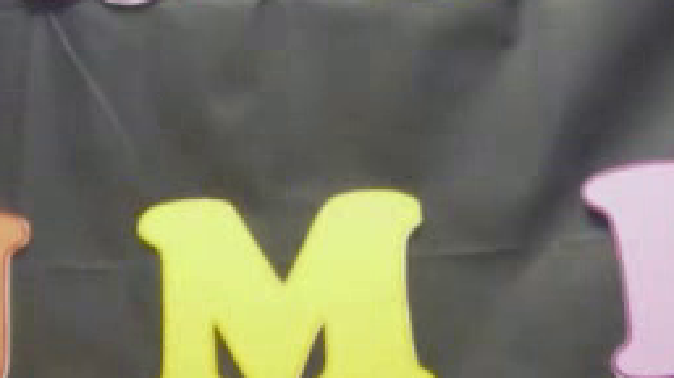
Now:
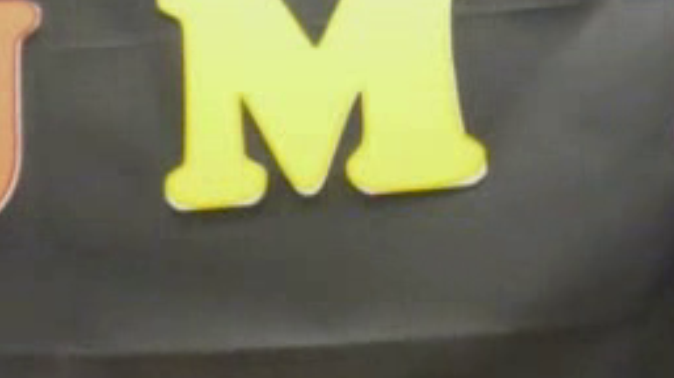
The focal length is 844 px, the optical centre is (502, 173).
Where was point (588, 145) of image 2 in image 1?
[530, 373]
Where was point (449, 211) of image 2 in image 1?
out of view
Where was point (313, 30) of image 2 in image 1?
[280, 267]
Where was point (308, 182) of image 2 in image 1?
out of view
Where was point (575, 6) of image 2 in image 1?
[519, 250]
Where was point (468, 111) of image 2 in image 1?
[421, 345]
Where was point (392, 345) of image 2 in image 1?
out of view
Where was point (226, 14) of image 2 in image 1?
[202, 248]
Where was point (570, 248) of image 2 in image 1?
out of view
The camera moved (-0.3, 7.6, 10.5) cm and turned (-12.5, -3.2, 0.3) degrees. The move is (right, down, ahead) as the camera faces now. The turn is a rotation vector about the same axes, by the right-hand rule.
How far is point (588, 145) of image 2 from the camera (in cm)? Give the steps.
Same point in image 1: (530, 373)
Lens distortion: too large to triangulate
Estimated depth ~ 80.8 cm
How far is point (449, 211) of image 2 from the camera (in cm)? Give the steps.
Same point in image 1: out of view, so can't triangulate
Estimated depth ~ 81.4 cm
